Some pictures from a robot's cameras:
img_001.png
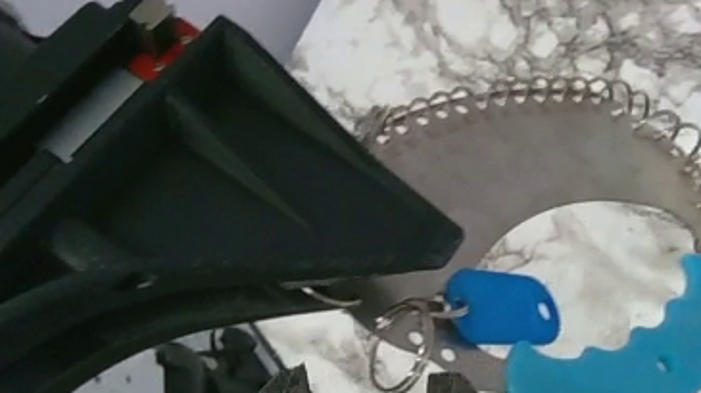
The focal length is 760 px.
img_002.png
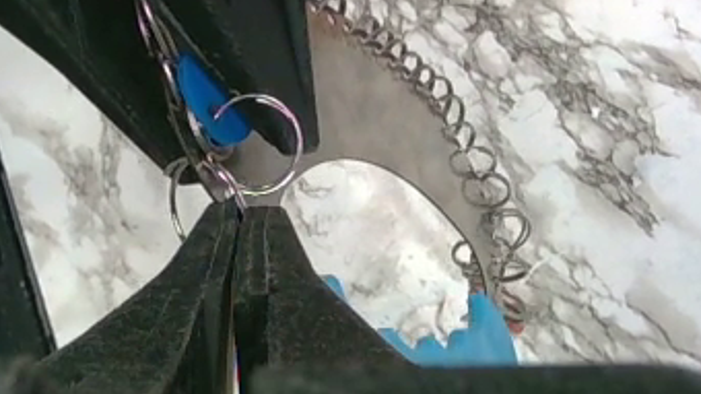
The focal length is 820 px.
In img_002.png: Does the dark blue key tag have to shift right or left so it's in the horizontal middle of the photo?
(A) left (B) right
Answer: (B)
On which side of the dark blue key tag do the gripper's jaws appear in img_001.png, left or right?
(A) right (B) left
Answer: (B)
